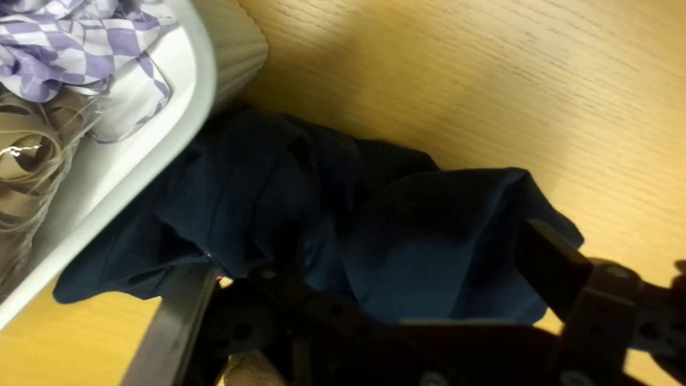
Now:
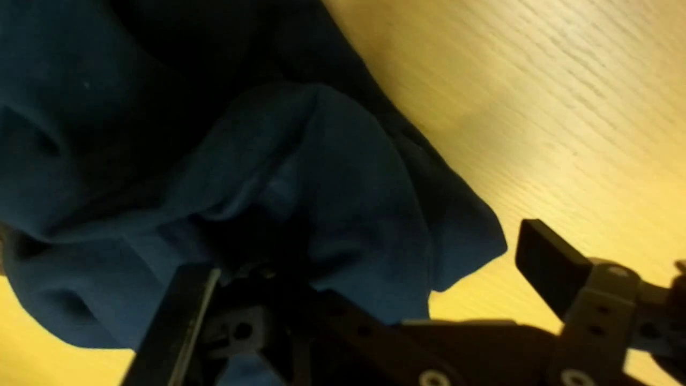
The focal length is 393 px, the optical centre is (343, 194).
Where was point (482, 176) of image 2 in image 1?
hidden
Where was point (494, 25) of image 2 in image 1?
[565, 168]
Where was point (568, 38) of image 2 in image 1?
[619, 165]
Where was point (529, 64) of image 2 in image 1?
[595, 186]
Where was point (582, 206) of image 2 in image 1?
[657, 271]
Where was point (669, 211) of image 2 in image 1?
out of view
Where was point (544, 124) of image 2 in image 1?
[614, 221]
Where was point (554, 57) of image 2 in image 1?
[611, 178]
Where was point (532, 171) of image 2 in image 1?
[613, 254]
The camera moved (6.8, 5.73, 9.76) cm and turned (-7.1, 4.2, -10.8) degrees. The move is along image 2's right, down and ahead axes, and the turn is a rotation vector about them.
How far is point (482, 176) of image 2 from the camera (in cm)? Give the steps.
In image 1: hidden, so can't triangulate
Estimated depth ≈ 23.2 cm
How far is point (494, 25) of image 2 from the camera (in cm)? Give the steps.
In image 1: (565, 168)
Lens distortion: small
With the camera's turn undone = (565, 168) rotated by (7.1, -4.2, 10.8) degrees = (536, 159)
Shift in y = 159 - 25 = 134 px
Pixels from centre = 159 - 194 = -35 px
Depth = (focal length · move down - pixels from centre · move ahead) / shift = (393 · 5.73 - (-35) · 9.76) / 134 = (2251.89 - (-341.6)) / 134 = 2593.49 / 134 = 19.4 cm
